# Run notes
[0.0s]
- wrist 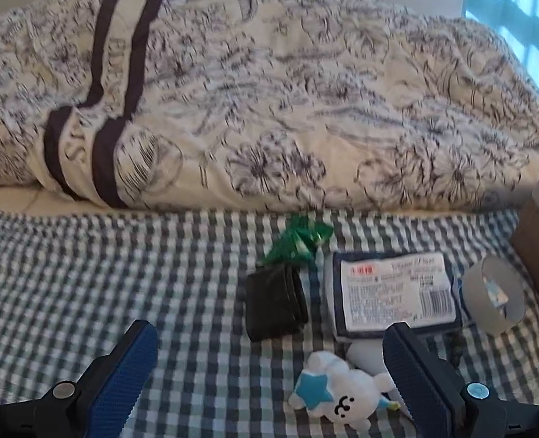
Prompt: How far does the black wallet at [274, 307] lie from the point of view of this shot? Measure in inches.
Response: The range from the camera to the black wallet at [274, 307] is 10.3 inches.

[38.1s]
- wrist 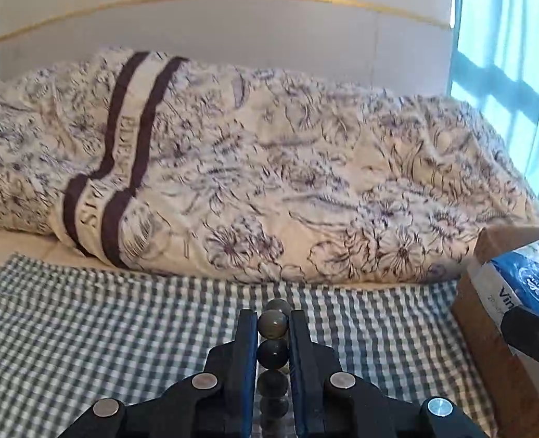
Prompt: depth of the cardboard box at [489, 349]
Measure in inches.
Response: From the lens, the cardboard box at [489, 349] is about 12.2 inches away.

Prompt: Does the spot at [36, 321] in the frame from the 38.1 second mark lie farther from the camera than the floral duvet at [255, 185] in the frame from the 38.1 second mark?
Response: nope

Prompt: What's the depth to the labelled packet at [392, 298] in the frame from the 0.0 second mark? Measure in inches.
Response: The labelled packet at [392, 298] in the frame from the 0.0 second mark has a depth from the camera of 9.8 inches.

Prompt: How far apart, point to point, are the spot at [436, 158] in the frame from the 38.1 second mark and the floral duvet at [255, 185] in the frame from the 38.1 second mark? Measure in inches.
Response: The actual distance between the spot at [436, 158] in the frame from the 38.1 second mark and the floral duvet at [255, 185] in the frame from the 38.1 second mark is close to 15.0 inches.

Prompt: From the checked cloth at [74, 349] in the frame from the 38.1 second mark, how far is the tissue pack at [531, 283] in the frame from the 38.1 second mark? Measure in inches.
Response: The direct distance between the checked cloth at [74, 349] in the frame from the 38.1 second mark and the tissue pack at [531, 283] in the frame from the 38.1 second mark works out to 18.6 inches.

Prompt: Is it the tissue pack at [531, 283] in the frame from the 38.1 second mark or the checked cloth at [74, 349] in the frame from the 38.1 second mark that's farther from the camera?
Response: Measured from the camera, the farther of the tissue pack at [531, 283] in the frame from the 38.1 second mark and the checked cloth at [74, 349] in the frame from the 38.1 second mark is the checked cloth.

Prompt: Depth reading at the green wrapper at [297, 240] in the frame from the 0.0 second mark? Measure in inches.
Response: From the lens, the green wrapper at [297, 240] in the frame from the 0.0 second mark is about 12.9 inches away.

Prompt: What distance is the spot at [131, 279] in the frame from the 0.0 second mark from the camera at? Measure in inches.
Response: The z-distance from the camera to the spot at [131, 279] in the frame from the 0.0 second mark is 12.7 inches.

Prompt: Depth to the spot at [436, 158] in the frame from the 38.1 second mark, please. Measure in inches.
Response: From where the picture was taken, the spot at [436, 158] in the frame from the 38.1 second mark is about 23.7 inches away.

